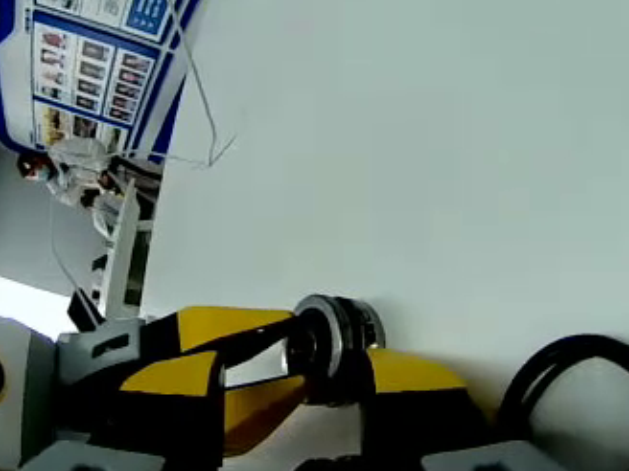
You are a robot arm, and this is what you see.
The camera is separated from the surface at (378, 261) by 15.2 centimetres.
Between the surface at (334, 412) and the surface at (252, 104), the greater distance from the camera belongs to the surface at (252, 104).
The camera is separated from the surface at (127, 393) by 8.5 centimetres.
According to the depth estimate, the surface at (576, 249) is 8.4 centimetres from the camera.
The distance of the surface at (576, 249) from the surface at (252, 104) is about 31.2 centimetres.
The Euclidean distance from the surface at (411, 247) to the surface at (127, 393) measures 9.9 centimetres.
